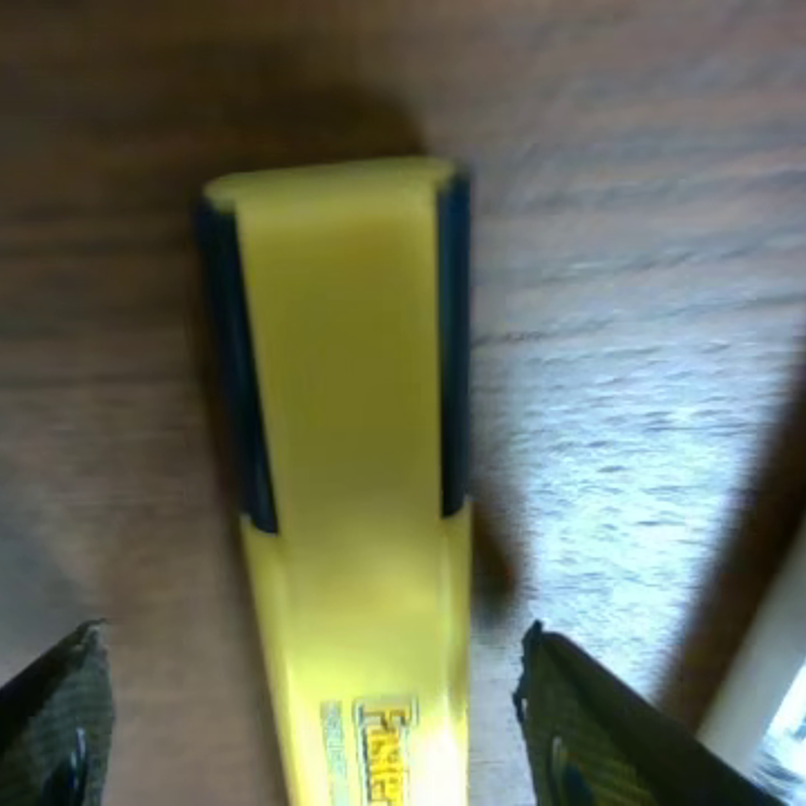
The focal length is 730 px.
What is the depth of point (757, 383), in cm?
8.3
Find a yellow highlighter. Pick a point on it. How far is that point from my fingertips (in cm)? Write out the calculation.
Where the fingertips would meet: at (318, 667), depth ≈ 9.5 cm
Yellow highlighter: at (334, 238), depth ≈ 5.8 cm
Forward = object depth − fingertip depth = 5.8 − 9.5 = -3.7 cm
Right of the fingertips ≈ 0.1 cm
Down from the fingertips ≈ -4.8 cm
Total distance = √(forward² + right² + down²) = √((-3.7)² + 0.1² + (-4.8)²) = 6.1 cm
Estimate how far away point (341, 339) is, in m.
0.062
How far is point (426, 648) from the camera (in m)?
0.082
